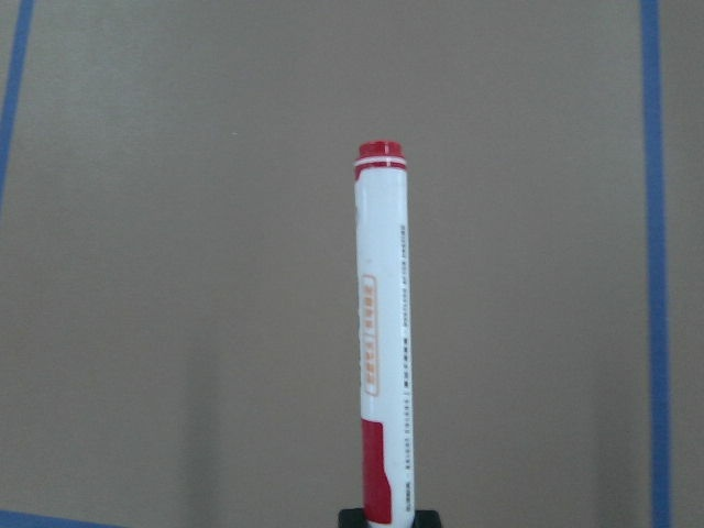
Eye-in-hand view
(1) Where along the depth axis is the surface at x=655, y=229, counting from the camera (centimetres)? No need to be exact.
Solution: 29 centimetres
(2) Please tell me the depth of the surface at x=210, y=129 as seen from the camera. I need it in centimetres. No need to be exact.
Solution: 32 centimetres
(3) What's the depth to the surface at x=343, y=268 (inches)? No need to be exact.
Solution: 12 inches
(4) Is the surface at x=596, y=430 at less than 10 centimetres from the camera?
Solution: No
